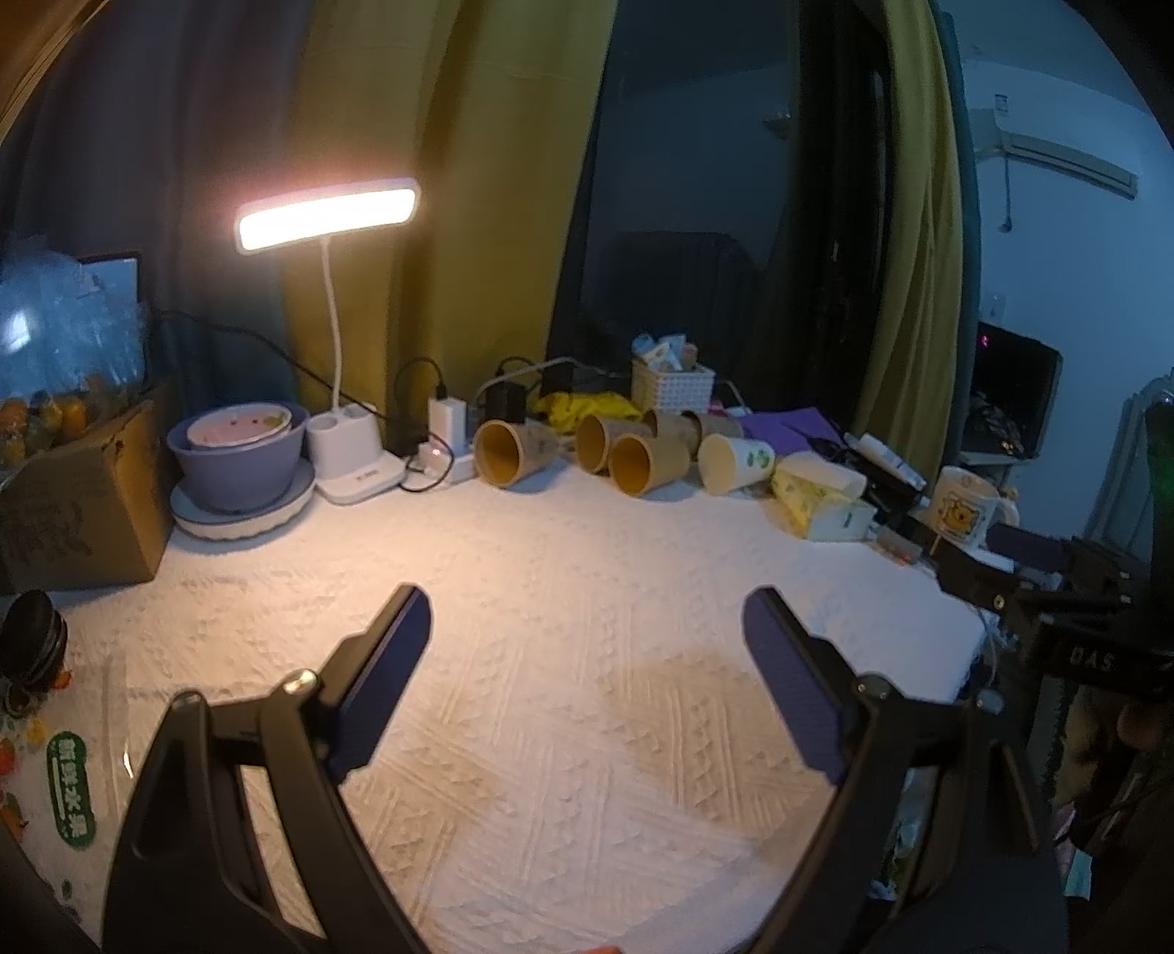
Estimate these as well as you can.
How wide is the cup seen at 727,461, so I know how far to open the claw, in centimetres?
Looks like 6.0 centimetres.
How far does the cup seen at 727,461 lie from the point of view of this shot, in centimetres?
It's 50.6 centimetres away.
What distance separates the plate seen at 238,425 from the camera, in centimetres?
Somewhere near 38.8 centimetres.
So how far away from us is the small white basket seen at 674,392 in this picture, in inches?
About 24.3 inches.
